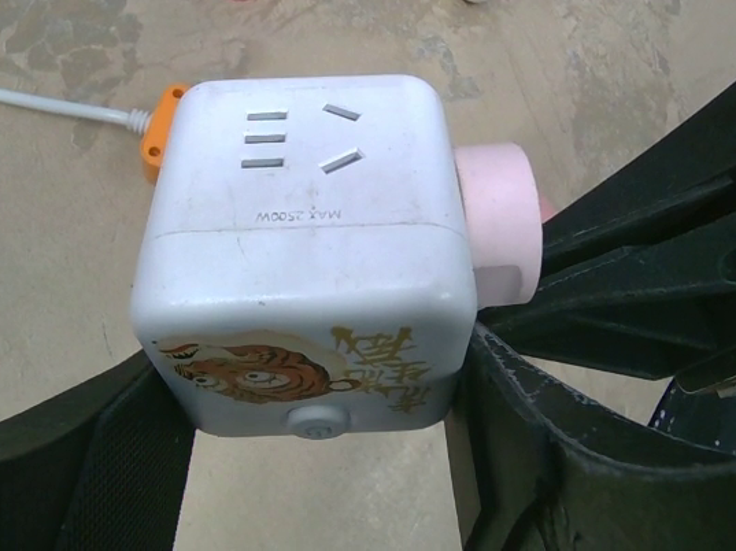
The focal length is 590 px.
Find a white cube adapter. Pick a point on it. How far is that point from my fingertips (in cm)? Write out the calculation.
Where the fingertips would meet: at (332, 324), depth ≈ 14.8 cm
White cube adapter: at (317, 269), depth ≈ 9.2 cm
Ahead = object depth - fingertip depth = 9.2 - 14.8 = -5.6 cm
Right of the fingertips ≈ 0.1 cm
Down from the fingertips ≈ -1.8 cm
Distance = sqrt(ahead^2 + right^2 + down^2) = sqrt((-5.6)^2 + 0.1^2 + (-1.8)^2) = 5.9 cm
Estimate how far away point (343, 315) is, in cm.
9.0
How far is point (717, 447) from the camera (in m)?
0.39
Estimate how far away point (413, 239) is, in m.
0.10
